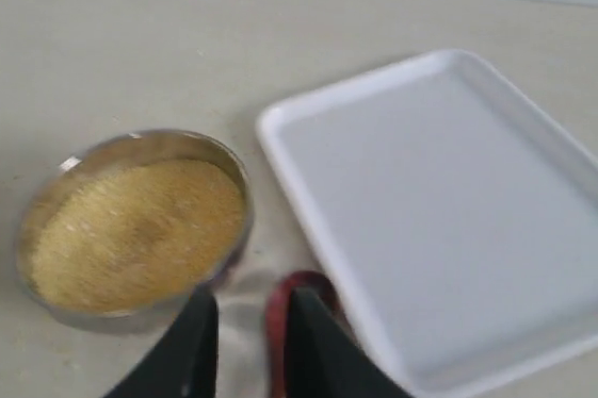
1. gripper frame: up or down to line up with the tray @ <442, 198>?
down
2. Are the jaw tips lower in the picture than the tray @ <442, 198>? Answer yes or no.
yes
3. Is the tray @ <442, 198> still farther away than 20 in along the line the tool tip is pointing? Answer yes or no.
no
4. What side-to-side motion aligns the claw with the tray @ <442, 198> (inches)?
right by 5.3 in
